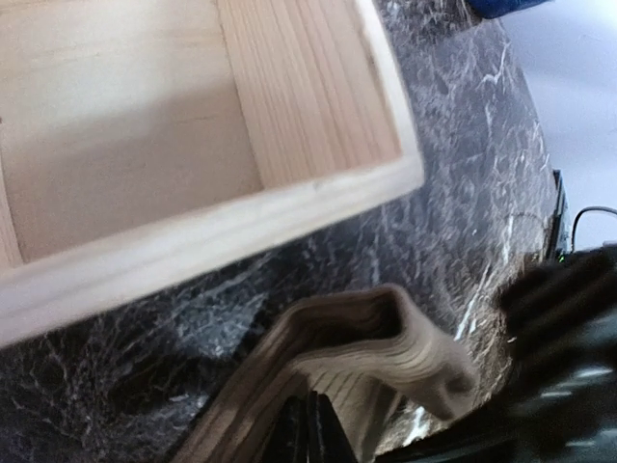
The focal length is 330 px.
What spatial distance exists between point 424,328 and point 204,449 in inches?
3.08

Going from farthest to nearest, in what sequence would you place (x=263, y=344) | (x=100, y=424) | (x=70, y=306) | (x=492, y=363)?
(x=492, y=363) > (x=263, y=344) > (x=100, y=424) > (x=70, y=306)

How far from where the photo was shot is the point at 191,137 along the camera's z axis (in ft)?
0.291

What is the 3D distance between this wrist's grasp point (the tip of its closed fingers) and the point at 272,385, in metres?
0.012

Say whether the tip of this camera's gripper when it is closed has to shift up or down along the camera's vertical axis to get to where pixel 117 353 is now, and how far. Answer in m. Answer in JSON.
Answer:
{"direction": "up", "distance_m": 0.020}

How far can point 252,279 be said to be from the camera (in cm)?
9.9

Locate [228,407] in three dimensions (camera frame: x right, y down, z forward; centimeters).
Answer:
(-2.2, 5.3, 8.9)

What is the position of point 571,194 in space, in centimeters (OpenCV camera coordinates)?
(47.3, -6.7, 44.2)

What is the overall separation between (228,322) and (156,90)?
2.77 inches

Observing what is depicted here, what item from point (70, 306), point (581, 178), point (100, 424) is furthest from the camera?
point (581, 178)

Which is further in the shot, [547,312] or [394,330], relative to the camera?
[394,330]

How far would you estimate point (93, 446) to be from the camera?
66 millimetres

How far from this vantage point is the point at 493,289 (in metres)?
0.211

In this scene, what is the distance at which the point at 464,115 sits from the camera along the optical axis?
0.641 feet

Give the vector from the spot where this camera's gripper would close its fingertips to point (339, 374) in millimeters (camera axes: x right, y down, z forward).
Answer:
(11, -4, 13)

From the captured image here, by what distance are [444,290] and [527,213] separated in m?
0.194

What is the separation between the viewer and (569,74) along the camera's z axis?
1.110 feet

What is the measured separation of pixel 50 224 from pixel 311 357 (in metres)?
0.082

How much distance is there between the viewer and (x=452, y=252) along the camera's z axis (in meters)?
0.173

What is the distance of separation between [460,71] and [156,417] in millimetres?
262

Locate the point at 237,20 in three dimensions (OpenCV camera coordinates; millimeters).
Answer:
(-19, -64, 85)

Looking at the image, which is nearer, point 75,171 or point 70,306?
point 70,306

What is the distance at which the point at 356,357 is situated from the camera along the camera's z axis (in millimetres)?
95

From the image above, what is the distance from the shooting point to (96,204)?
2.88 inches

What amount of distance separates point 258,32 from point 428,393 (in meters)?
0.130

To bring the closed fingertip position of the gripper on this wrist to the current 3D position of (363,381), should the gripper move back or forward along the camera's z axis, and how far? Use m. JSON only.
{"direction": "forward", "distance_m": 0.022}

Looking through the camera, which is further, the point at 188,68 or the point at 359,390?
the point at 359,390
